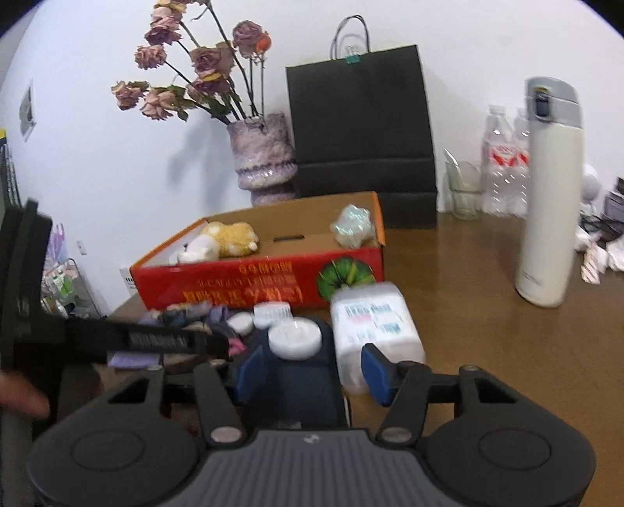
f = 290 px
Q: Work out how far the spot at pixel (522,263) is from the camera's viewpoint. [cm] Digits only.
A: 24.7
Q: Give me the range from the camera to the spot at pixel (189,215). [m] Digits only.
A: 0.796
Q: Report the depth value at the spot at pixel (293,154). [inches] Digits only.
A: 21.3
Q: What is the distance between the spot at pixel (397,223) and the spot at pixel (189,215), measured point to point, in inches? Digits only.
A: 24.0
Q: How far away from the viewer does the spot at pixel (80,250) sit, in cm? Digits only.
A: 117.6
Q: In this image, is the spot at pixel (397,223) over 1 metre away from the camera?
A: No
